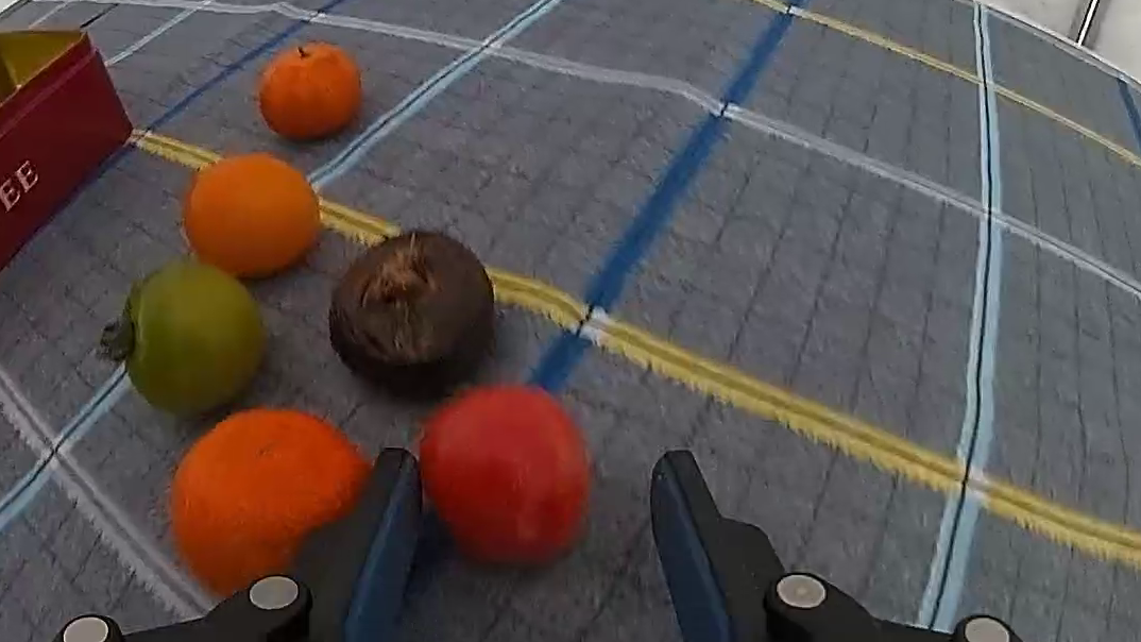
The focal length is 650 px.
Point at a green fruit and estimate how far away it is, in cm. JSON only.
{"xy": [194, 336], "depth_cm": 12.9}
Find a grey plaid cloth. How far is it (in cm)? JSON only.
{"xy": [858, 174], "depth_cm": 19.5}
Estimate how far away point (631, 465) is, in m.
0.14
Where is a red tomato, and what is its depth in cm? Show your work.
Position in the image: (505, 472)
Endpoints: (501, 384), (510, 565)
Size in the image = sqrt((510 - 501)^2 + (565 - 384)^2) = 181 px
Actual size: about 3.3 cm
Depth = focal length * actual size / size in the image = 650 * 3.3 / 181 = 11.9 cm
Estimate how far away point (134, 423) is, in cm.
14.5
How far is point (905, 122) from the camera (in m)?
0.21
